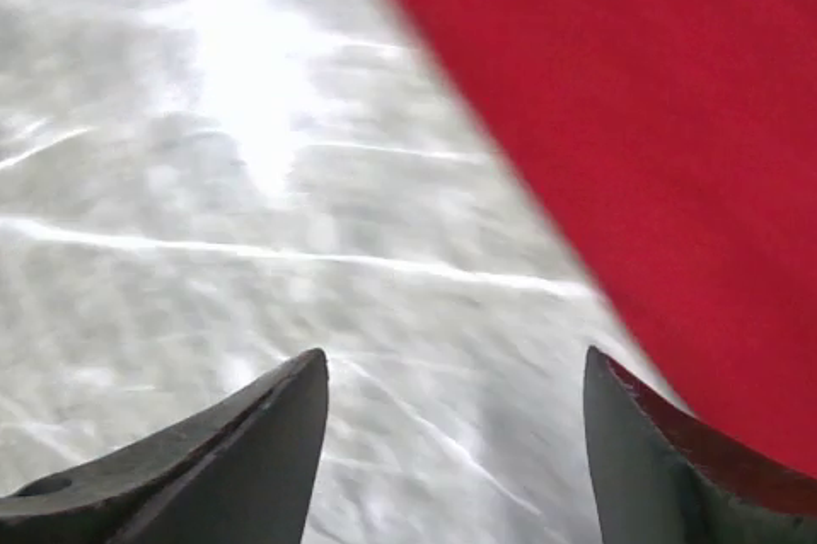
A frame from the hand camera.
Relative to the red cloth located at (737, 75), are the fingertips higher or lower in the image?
Lower

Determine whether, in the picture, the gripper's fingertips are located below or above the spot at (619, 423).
Above

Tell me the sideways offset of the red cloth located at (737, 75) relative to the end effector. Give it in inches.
Right: 3.6 in

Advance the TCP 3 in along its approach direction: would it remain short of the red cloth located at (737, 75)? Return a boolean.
True

